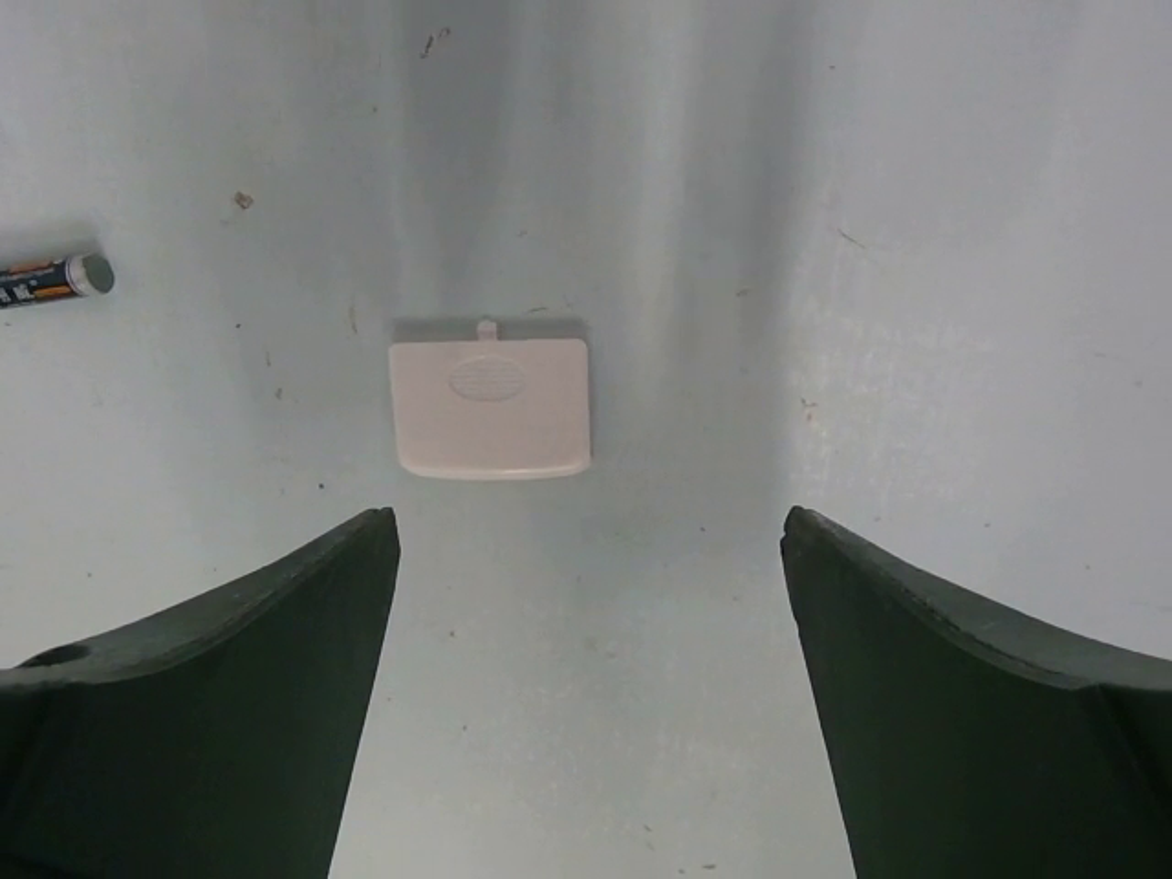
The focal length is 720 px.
Measure the width of the small white battery cover seen at (493, 409) from the image.
1: 0.08m
2: 0.14m
3: 0.05m
4: 0.24m
Answer: 3: 0.05m
Tell me the distance from the viewpoint to the dark battery seen at (48, 281).
1: 0.17m
2: 0.36m
Answer: 1: 0.17m
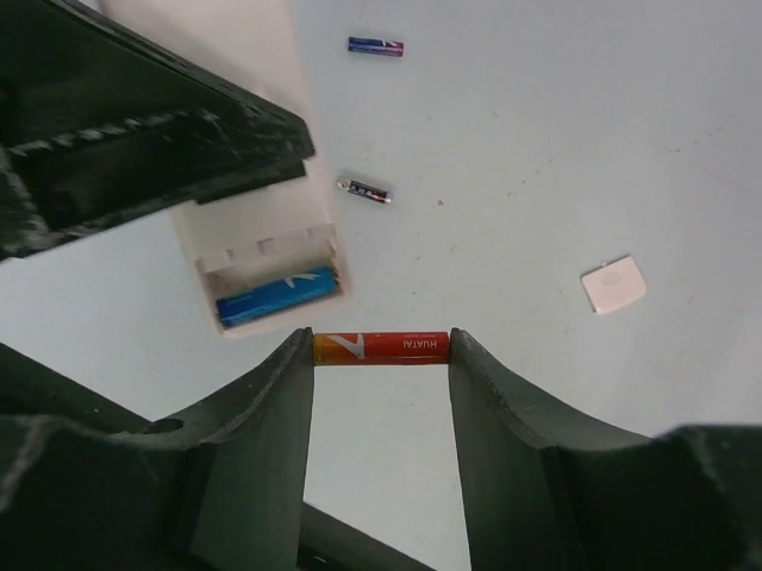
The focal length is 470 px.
Measure the width of the blue battery seen at (276, 295) from the image. Round it.
Answer: 0.01m
Tell me the distance from the viewpoint to the blue battery seen at (276, 295).
1: 0.08m
2: 0.17m
Answer: 2: 0.17m
